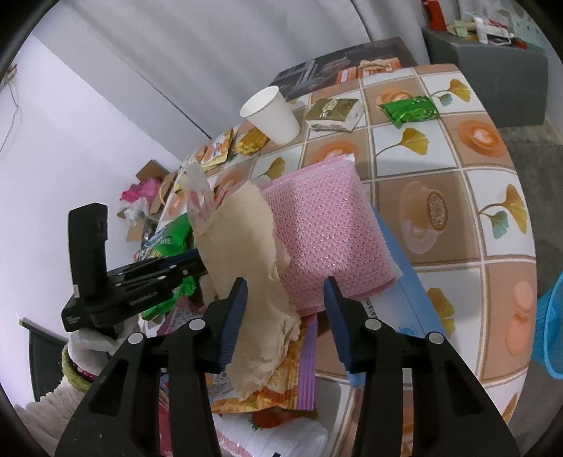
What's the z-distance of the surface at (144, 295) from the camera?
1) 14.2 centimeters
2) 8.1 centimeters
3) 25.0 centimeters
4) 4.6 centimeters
1
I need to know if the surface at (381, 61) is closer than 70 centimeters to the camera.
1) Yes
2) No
1
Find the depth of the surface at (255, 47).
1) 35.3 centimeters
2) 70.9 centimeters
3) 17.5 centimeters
2
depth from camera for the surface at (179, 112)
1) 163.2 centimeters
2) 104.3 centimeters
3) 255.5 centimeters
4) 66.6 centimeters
2
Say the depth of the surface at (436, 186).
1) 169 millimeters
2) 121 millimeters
1
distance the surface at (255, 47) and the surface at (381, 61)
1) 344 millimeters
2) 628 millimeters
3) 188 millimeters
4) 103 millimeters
2
